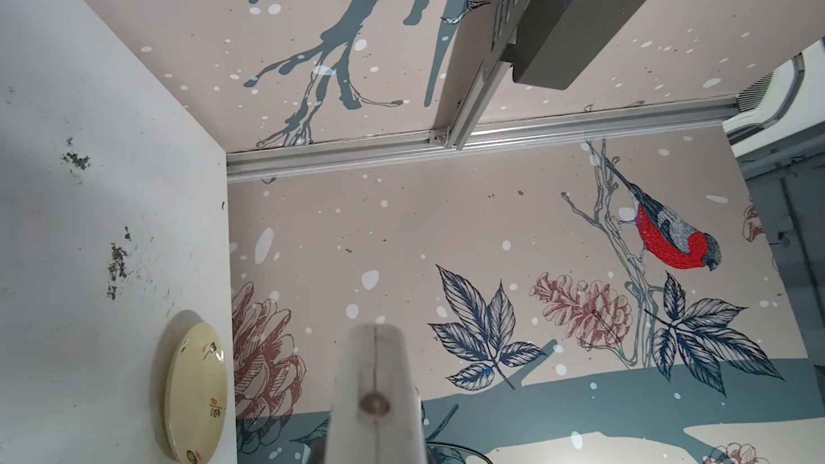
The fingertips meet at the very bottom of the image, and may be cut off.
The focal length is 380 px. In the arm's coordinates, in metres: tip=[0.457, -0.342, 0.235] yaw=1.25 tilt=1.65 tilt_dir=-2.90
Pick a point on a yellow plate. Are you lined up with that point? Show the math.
Yellow plate: pixel (194, 410)
Where the gripper would land if it went straight down: left of the picture
Offset right in the picture ≈ 0.076 m
Offset up in the picture ≈ 0.372 m
Picture right, in the arm's axes = (cos(yaw), sin(yaw)) = (cos(1.25), sin(1.25)) = (0.315, 0.949)
Picture up, in the arm's axes = (-sin(yaw), cos(yaw)) = (-0.949, 0.315)
Move = offset right × picture right + offset up × picture up = 0.076 × (0.315, 0.949) + 0.372 × (-0.949, 0.315) = (-0.329, 0.189) m
New position = tip + move = (0.457, -0.342) + (-0.329, 0.189) = (0.128, -0.153) m
Distance to move = √((-0.329)² + 0.189²) = 0.379 m
Lined up (within 0.02 m)? 0.379 ≥ 0.02, so no
